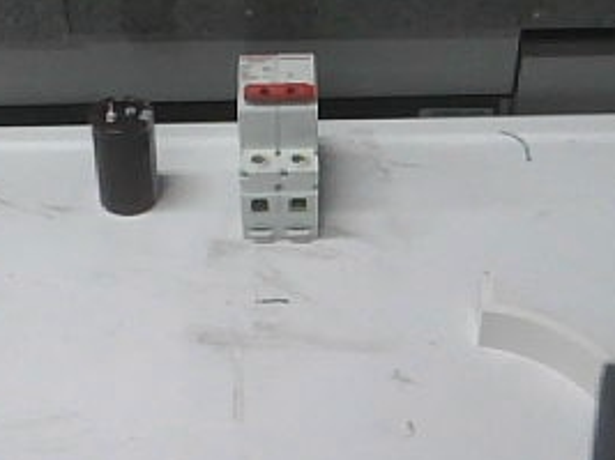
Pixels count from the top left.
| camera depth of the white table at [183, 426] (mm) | 445 |
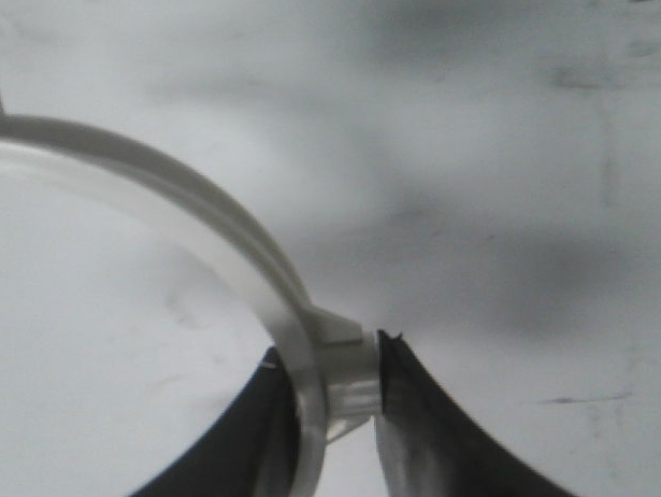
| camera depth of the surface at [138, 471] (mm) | 217 |
